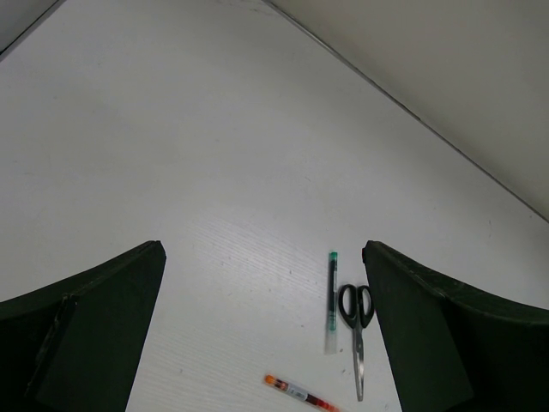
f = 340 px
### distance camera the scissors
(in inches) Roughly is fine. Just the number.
19

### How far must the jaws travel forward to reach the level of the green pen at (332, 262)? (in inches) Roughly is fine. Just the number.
7

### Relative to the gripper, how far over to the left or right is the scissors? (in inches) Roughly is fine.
right by 5

